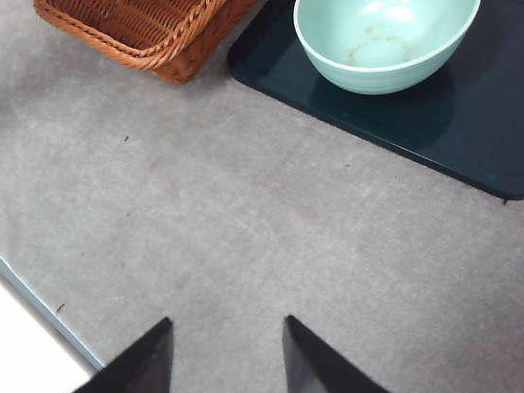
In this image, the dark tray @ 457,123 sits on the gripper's right.
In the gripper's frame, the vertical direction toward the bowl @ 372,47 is up.
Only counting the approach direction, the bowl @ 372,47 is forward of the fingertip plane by 0.272 meters.
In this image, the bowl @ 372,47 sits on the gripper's right.
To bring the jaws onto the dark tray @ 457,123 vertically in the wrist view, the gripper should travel 0.030 meters up.
